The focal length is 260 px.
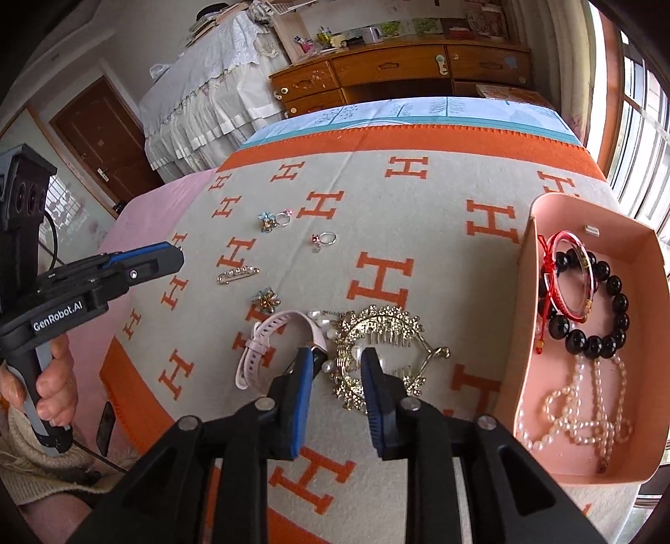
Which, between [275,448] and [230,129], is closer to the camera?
[275,448]

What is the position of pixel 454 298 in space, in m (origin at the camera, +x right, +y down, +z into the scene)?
(0.082, 0.007, 0.163)

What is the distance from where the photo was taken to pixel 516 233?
169mm

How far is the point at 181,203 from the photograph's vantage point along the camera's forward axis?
0.795m

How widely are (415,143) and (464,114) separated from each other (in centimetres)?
13.3

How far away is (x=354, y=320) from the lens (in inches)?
7.09

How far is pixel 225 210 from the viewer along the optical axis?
34.5 centimetres

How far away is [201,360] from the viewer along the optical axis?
212mm

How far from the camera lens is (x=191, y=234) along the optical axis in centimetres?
35.1

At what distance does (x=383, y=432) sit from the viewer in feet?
0.216

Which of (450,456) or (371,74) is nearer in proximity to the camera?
(450,456)

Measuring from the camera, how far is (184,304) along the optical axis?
265 millimetres

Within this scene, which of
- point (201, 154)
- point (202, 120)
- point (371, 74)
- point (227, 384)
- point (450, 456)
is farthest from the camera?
point (201, 154)

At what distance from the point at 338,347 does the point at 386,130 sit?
31.5 centimetres

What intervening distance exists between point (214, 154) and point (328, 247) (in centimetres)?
162.0

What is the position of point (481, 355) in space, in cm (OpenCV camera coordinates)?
(9.1, 4.2, 13.8)

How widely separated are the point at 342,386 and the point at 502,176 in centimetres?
24.8

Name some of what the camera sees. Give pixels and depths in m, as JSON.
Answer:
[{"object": "hair comb", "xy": [377, 334], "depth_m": 0.170}]
